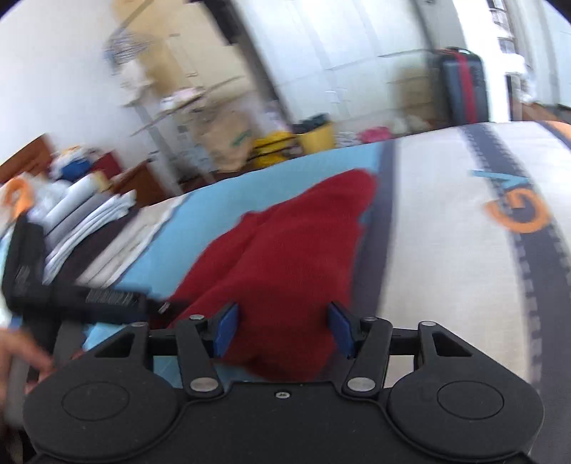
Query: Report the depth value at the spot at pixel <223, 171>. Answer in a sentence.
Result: The spot at pixel <223, 171> appears at a camera distance of 1.66 m.
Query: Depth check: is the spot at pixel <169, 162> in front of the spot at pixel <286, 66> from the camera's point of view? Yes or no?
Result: no
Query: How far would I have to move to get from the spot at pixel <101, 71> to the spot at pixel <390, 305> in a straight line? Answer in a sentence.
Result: From the spot at pixel <101, 71> to the spot at pixel <390, 305> it is 2.24 m.
